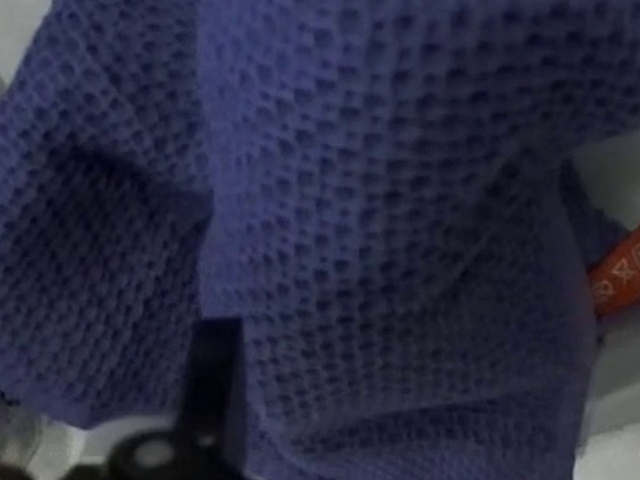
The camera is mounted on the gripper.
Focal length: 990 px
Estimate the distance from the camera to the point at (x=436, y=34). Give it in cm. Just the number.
14.2
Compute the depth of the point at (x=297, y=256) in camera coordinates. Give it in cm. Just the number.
16.6
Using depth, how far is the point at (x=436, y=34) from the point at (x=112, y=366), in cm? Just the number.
12.6
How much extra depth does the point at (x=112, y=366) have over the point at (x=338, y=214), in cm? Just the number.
7.2
